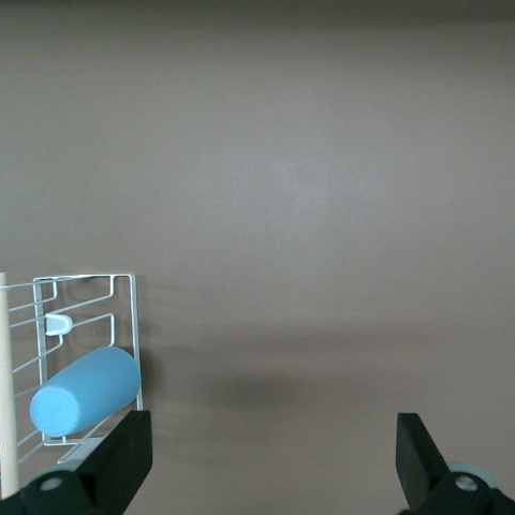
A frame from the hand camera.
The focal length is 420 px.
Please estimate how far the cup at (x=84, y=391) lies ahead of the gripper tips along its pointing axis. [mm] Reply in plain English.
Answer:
The along-axis distance from the fingertips to the cup at (x=84, y=391) works out to 254 millimeters.
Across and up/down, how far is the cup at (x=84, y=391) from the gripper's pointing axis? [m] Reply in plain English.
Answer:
The alignment correction needed for the cup at (x=84, y=391) in the tool frame is 0.216 meters to the left and 0.093 meters down.
